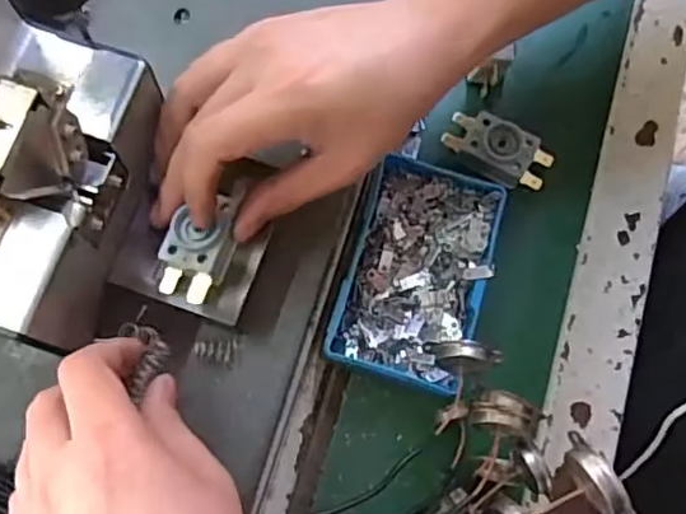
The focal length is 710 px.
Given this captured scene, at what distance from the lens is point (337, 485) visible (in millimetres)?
362

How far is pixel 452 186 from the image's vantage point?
1.266ft

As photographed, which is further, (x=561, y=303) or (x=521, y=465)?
(x=561, y=303)

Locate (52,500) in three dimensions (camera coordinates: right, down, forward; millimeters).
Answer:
(-98, 82, 233)

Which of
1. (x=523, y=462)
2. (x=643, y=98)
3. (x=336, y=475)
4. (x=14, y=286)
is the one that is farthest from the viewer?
(x=643, y=98)

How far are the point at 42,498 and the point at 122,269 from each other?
11.9 cm

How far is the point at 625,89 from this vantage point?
424 millimetres

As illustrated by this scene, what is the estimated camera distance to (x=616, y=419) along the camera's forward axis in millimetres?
375

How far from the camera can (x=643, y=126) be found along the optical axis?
420mm

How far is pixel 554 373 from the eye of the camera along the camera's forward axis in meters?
0.38

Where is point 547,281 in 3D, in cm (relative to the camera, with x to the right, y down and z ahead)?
(11.1, 1.4, 39.3)

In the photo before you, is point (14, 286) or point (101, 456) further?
point (14, 286)

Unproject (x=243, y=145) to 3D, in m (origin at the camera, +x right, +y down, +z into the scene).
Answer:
(-0.039, -0.044, 0.278)

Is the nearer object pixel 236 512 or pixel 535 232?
pixel 236 512

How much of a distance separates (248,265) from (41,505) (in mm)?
138

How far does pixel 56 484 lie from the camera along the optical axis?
23.6 cm

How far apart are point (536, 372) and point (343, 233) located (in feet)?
0.41

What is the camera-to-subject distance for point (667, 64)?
430 millimetres

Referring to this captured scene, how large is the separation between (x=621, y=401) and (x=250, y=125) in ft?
0.80

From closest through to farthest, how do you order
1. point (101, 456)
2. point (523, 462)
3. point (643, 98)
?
point (101, 456)
point (523, 462)
point (643, 98)

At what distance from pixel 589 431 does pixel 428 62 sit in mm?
209

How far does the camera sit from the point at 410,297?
0.38m

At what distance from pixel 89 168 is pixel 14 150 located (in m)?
0.04
